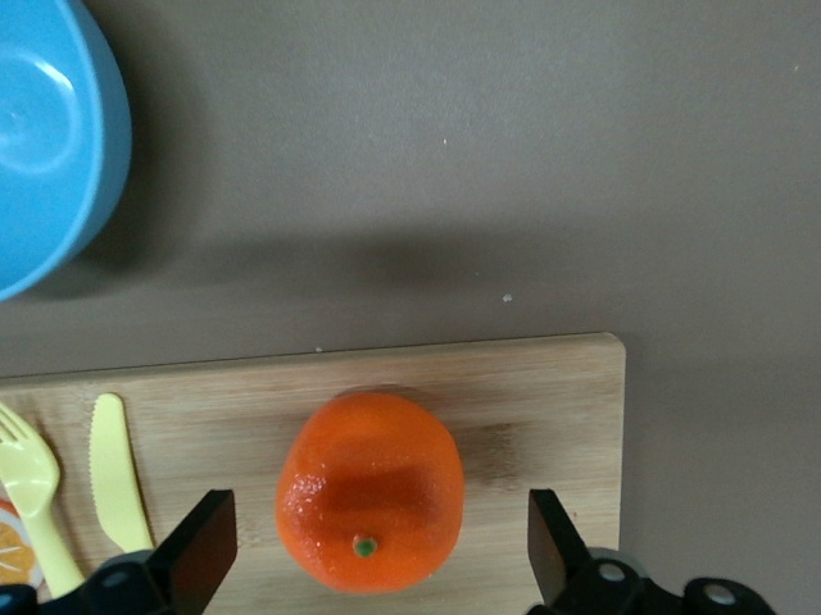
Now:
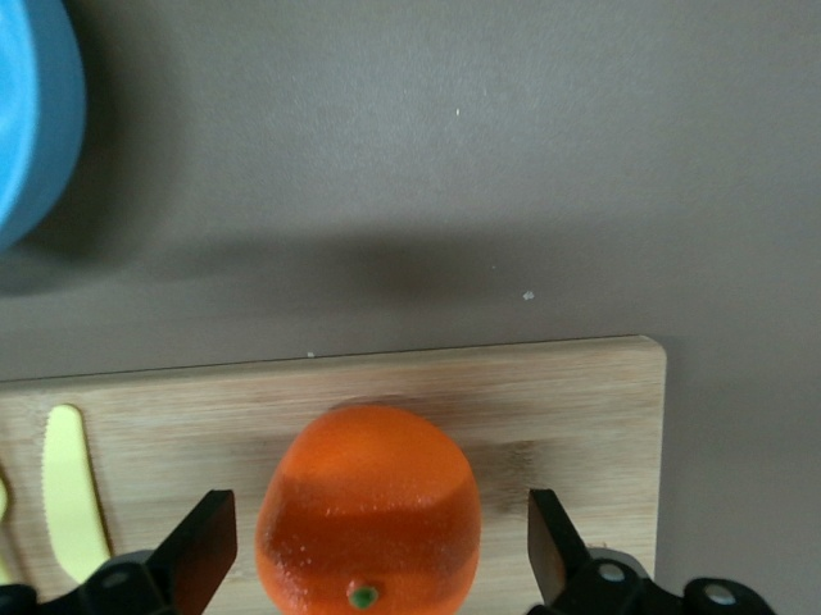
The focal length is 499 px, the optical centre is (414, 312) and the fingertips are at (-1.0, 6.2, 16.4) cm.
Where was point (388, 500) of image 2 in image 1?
[385, 468]
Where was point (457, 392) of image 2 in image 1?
[445, 382]
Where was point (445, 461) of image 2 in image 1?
[433, 438]
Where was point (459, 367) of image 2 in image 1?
[447, 360]
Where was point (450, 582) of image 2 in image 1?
[437, 536]
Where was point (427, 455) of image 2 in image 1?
[418, 433]
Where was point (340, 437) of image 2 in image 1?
[345, 419]
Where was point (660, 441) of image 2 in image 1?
[621, 424]
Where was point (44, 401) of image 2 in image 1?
[91, 390]
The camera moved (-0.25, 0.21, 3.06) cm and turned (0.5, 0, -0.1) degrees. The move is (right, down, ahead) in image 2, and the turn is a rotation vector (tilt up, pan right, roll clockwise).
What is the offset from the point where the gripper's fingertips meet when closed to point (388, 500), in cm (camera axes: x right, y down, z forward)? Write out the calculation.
Same point in image 1: (385, 468)
Lens distortion: small
With the camera's turn undone = (385, 468) rotated by (-0.5, 0, 0.1) degrees = (385, 473)
Disparity in y = 473 − 500 = -27 px
Pixels from centre = 473 − 312 = 161 px
Depth = (focal length × move down − pixels from centre × move ahead) / disparity = (499 × 0.21 − 161 × 3.06) / (-27) = (104.79 − 492.66) / (-27) = -387.87 / (-27) = 14.4 cm
Right of the camera = (x − centre x) × depth / focal length = (388 − 414) × 14.4 / 499 = -0.8 cm
Down from the camera = (y − centre y) × depth / focal length = (500 − 312) × 14.4 / 499 = 5.4 cm
Offset = (right, down, depth) − fingertips = (-0.8, 5.4, 14.4) − (-1.0, 6.2, 16.4) = (0.2, -0.8, -2.0) cm
Would closing now pinch that exact spot? yes
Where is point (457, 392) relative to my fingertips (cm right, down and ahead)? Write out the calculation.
Same point in image 1: (445, 382)
Lens distortion: small
With the camera's turn undone = (445, 382) rotated by (-0.5, 0, 0.1) degrees = (445, 386)
Disparity in x = 445 − 457 = -12 px
Pixels from centre = 445 − 414 = 31 px
Depth = (focal length × move right − pixels from centre × move ahead) / disparity = (499 × (-0.25) − 31 × 3.06) / (-12) = (-124.75 − 94.86) / (-12) = -219.61 / (-12) = 18.3 cm
Right of the camera = (x − centre x) × depth / focal length = (457 − 414) × 18.3 / 499 = 1.6 cm
Down from the camera = (y − centre y) × depth / focal length = (392 − 312) × 18.3 / 499 = 2.9 cm
Offset = (right, down, depth) − fingertips = (1.6, 2.9, 18.3) − (-1.0, 6.2, 16.4) = (2.6, -3.3, 1.9) cm
Would closing now pinch that exact spot? no
